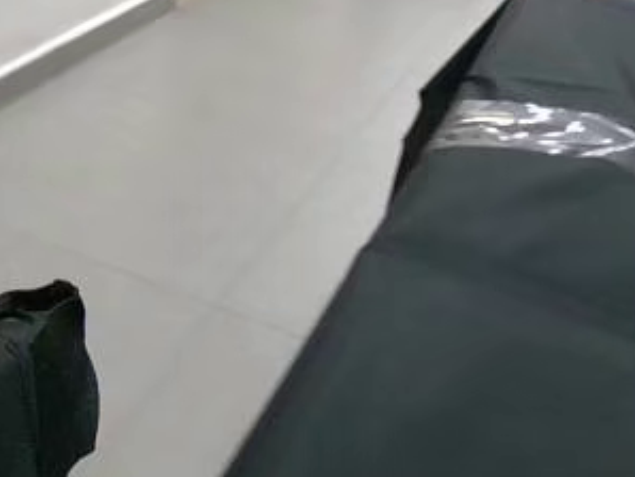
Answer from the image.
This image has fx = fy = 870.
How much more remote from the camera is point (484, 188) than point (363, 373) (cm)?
8.4 cm, approximately.

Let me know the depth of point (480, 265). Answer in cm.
Point (480, 265) sits about 27.9 cm away.

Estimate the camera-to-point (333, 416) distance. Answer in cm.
About 21.9 cm.

